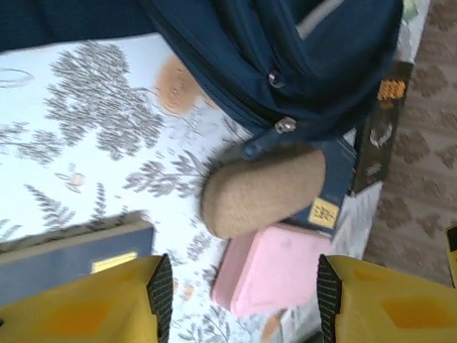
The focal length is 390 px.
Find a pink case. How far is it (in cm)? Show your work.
Position in the image: (275, 274)
Endpoints: (256, 314), (285, 226)
Apparent size = √((285 − 256)² + (314 − 226)²) = 93 px
True size ≈ 9.0 cm
Distance from the camera = focal length × true size / apparent size = 390 × 9.0 / 93 = 37.7 cm
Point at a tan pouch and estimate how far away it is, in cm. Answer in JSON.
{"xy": [264, 191], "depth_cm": 32.7}
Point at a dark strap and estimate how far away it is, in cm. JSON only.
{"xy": [14, 19], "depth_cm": 16.6}
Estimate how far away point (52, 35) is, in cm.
18.9
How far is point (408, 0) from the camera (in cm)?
61.8
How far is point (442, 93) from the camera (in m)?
0.794
